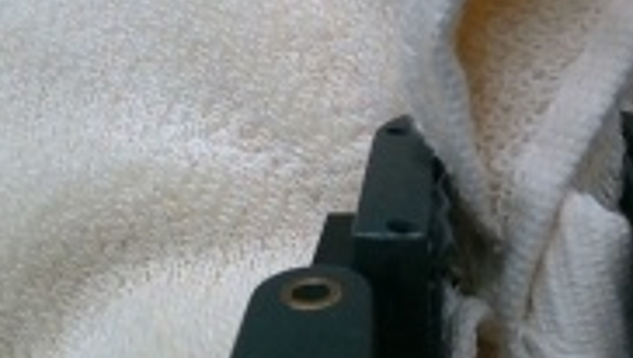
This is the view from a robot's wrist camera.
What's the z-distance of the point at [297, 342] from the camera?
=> 6.5 centimetres
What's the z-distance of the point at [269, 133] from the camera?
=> 11.3 centimetres
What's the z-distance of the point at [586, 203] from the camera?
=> 8.0 centimetres
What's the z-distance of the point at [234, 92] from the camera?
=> 11.3 centimetres
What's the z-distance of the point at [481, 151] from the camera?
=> 8.5 centimetres
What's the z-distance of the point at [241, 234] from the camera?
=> 11.0 centimetres
